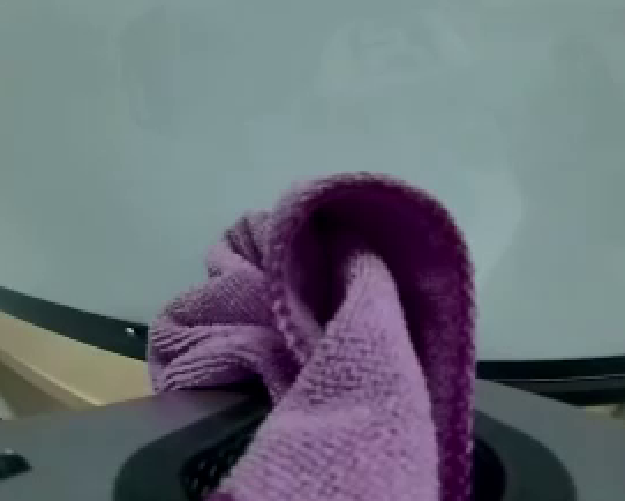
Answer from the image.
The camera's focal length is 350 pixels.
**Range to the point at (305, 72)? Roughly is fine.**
12 in

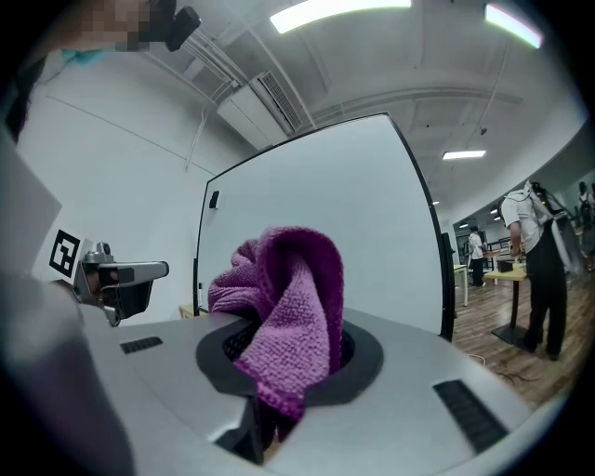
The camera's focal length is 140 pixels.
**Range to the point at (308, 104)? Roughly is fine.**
68 in

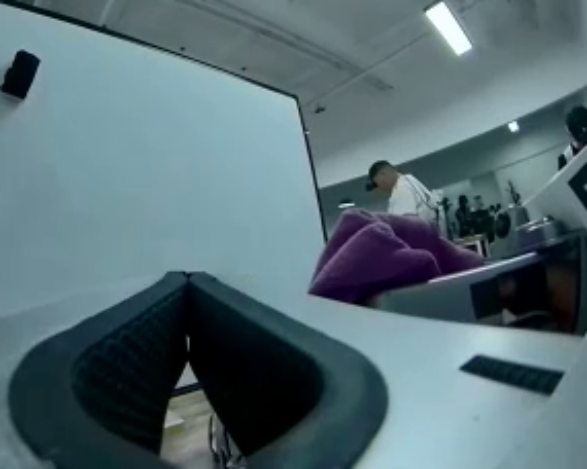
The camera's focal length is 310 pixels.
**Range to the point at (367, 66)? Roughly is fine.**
166 in

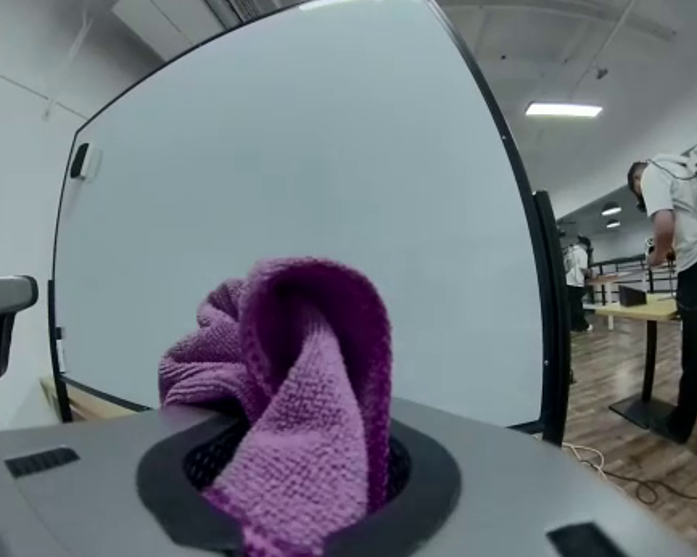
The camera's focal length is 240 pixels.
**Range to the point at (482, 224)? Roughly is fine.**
12 in

